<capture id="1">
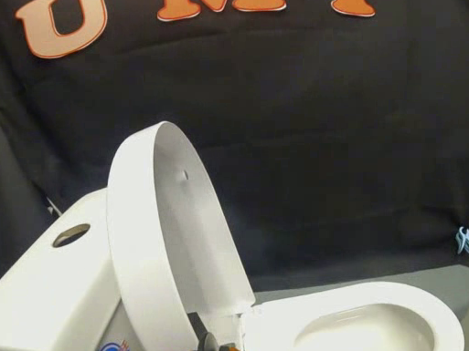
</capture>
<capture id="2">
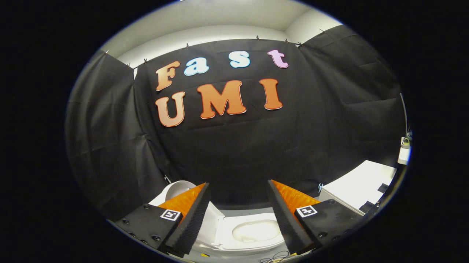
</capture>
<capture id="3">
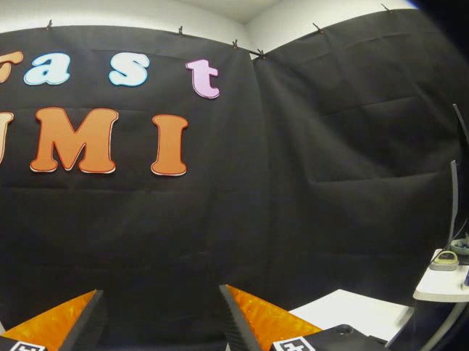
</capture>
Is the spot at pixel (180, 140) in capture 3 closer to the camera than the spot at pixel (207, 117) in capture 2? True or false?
false
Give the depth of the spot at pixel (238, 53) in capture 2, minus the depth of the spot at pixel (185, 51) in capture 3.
-31.2 centimetres
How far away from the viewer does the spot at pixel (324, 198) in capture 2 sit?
41.9 centimetres
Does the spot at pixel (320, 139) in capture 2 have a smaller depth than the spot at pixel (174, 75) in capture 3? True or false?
true
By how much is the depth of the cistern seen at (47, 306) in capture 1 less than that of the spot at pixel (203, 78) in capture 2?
77.0 centimetres
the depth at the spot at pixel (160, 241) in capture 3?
99.5 centimetres
